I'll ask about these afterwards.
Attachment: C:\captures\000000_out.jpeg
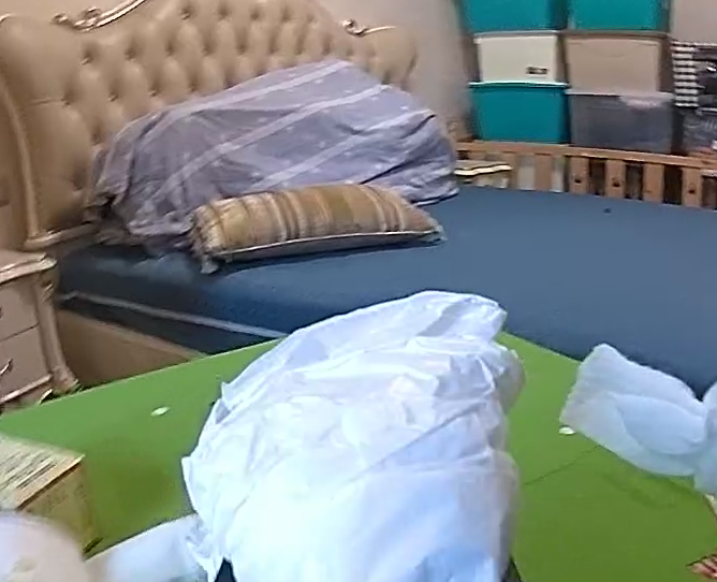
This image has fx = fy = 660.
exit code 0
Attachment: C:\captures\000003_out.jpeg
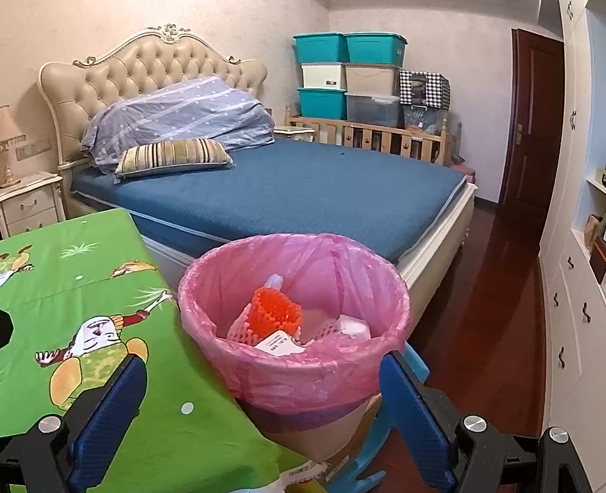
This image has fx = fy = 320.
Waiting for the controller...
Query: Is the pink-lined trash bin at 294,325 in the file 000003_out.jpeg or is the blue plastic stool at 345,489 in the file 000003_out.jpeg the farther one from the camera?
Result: blue plastic stool
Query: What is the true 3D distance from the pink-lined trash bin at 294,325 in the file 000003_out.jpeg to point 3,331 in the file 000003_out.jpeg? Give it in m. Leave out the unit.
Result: 0.27
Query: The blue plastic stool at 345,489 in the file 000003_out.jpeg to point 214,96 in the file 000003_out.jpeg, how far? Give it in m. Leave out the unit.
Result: 2.13
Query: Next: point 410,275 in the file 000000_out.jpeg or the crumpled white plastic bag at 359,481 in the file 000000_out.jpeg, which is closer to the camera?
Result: crumpled white plastic bag at 359,481 in the file 000000_out.jpeg
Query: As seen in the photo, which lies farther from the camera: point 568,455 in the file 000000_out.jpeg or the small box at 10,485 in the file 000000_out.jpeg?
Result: point 568,455 in the file 000000_out.jpeg
